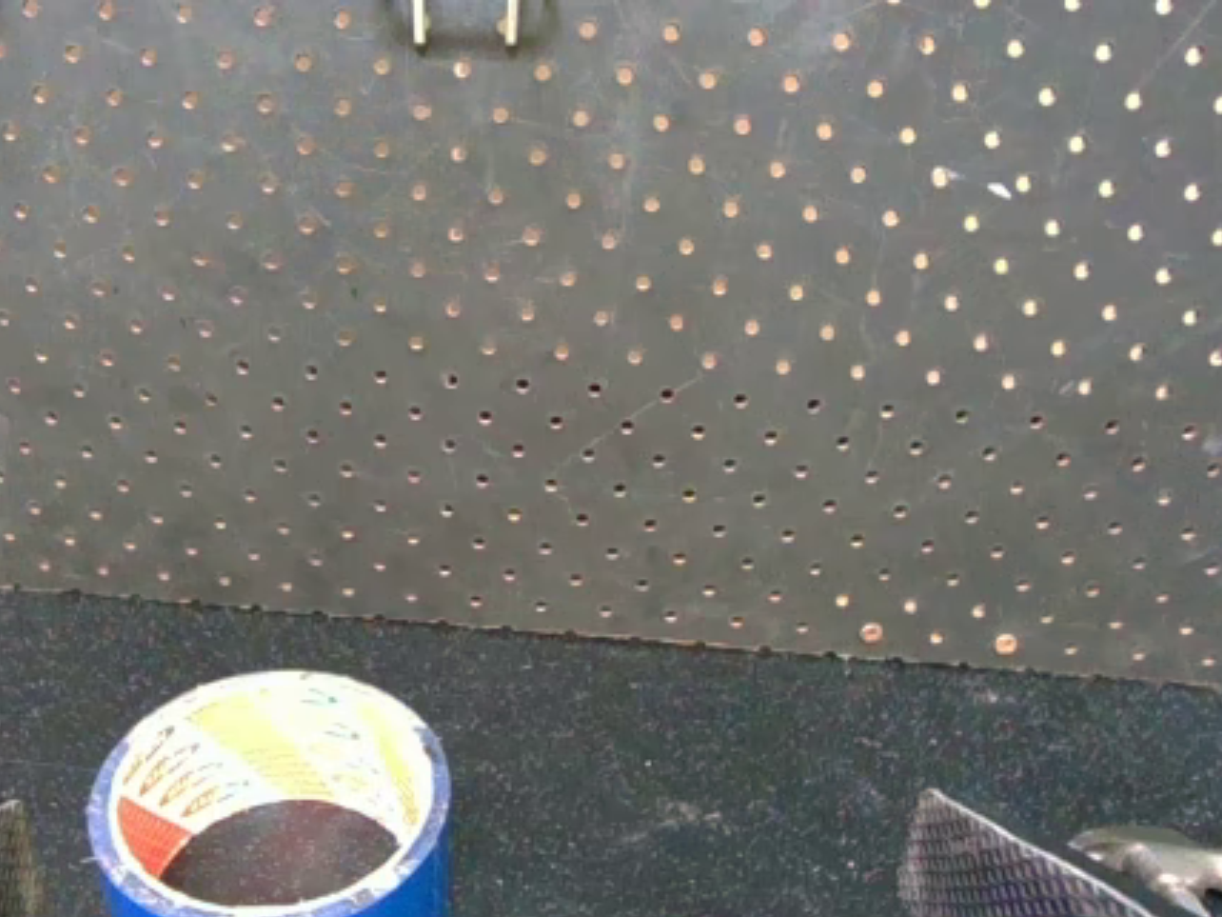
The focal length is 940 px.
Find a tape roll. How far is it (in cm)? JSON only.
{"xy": [278, 744], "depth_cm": 27.8}
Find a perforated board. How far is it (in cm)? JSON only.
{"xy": [798, 327], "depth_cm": 31.4}
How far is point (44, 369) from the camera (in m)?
0.35
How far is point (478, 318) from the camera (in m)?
0.32
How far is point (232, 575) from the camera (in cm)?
38.3
